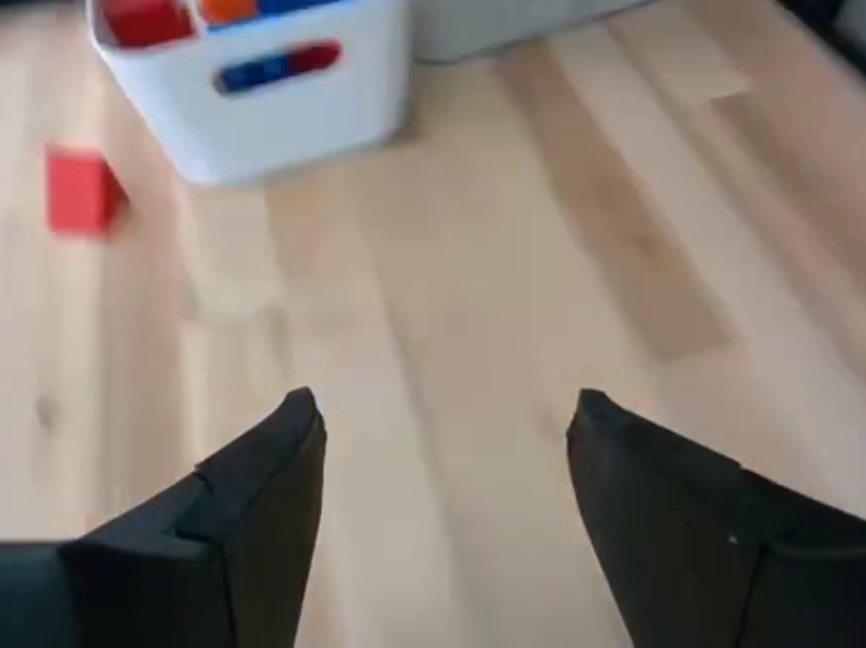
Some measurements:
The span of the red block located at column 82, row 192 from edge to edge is 3.5 cm.
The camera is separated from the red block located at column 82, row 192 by 28.5 cm.
